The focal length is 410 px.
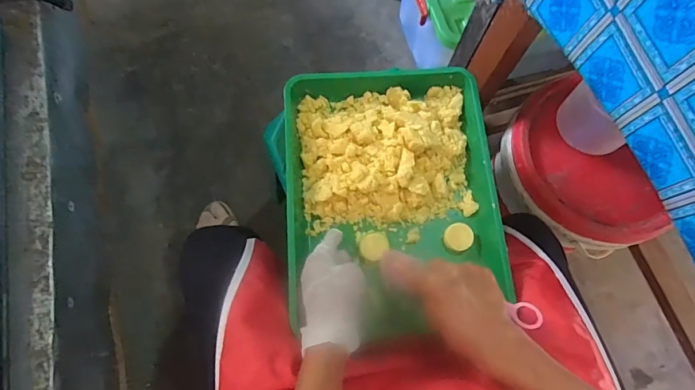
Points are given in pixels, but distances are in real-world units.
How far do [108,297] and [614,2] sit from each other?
820 millimetres

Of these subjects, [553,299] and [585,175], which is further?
[585,175]

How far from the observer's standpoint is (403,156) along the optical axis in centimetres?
55.9

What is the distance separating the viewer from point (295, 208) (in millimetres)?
530

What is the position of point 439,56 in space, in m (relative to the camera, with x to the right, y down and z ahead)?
(0.235, -0.352, 1.046)

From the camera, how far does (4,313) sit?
493 millimetres

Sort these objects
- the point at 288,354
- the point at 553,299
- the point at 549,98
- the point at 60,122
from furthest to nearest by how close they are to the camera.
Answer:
1. the point at 549,98
2. the point at 60,122
3. the point at 553,299
4. the point at 288,354

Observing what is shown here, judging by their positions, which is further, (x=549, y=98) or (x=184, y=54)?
(x=184, y=54)

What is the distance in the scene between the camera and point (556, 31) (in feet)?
1.590

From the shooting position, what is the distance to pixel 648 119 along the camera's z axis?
402 millimetres

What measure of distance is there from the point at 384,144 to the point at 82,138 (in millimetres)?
540

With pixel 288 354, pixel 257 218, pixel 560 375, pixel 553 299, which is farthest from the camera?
pixel 257 218

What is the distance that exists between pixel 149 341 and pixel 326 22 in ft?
3.145

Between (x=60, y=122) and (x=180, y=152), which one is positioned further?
(x=180, y=152)

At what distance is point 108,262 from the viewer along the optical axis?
73.4 centimetres

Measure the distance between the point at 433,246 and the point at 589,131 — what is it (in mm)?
361

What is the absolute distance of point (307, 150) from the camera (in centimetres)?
58.0

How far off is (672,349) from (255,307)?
3.363ft

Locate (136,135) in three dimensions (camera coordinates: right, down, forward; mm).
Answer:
(-542, -152, 1057)

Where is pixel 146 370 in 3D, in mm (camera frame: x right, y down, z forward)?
(-434, 380, 888)

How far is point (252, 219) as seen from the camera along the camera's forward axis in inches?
39.28

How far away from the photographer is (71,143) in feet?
2.203

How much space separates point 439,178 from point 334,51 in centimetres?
75.1
